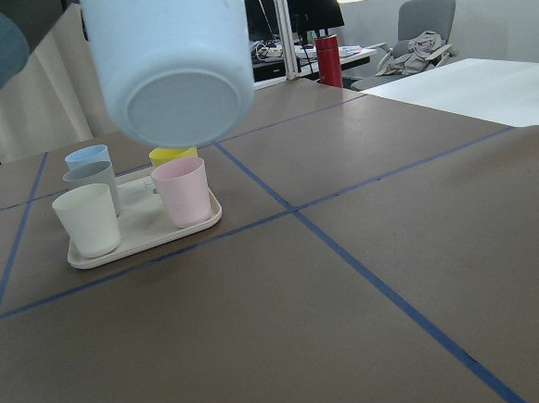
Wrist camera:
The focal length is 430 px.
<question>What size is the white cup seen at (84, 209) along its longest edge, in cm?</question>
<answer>About 10 cm, I think.</answer>
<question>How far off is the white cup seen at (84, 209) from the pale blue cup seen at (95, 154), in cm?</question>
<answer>About 26 cm apart.</answer>
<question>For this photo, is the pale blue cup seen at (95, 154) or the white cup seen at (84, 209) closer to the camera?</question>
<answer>The white cup is nearer.</answer>
